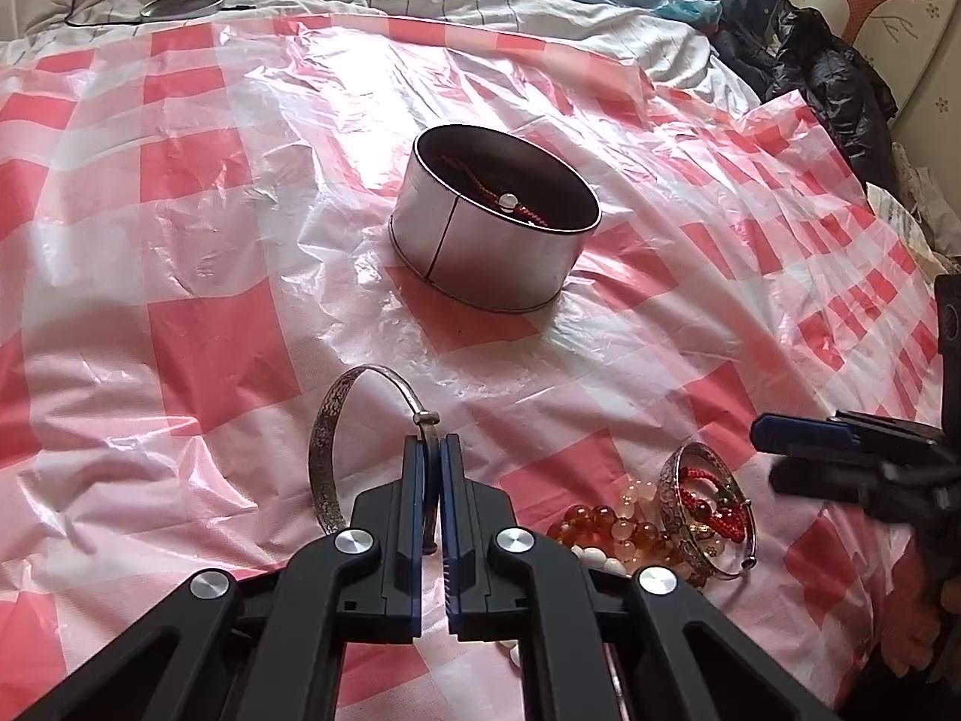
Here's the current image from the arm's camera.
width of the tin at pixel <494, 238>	8.9 centimetres
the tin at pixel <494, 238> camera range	19.1 centimetres
